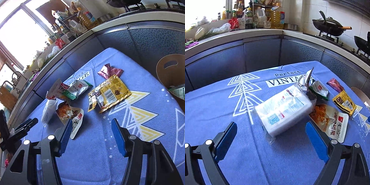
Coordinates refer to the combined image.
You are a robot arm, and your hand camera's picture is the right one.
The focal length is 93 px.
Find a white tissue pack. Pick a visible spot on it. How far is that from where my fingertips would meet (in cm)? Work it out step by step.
Where the fingertips would meet: at (270, 122), depth: about 13.1 cm
White tissue pack: at (284, 109), depth: about 15.4 cm
Forward = object depth - fingertip depth = 15.4 - 13.1 = 2.3 cm
Right of the fingertips: about 2.2 cm
Down from the fingertips: about -1.6 cm
Total distance = sqrt(forward^2 + right^2 + down^2) = sqrt(2.3^2 + 2.2^2 + (-1.6)^2) = 3.6 cm
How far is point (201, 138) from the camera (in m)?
0.142
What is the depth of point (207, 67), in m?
0.399
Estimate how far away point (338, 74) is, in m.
0.513
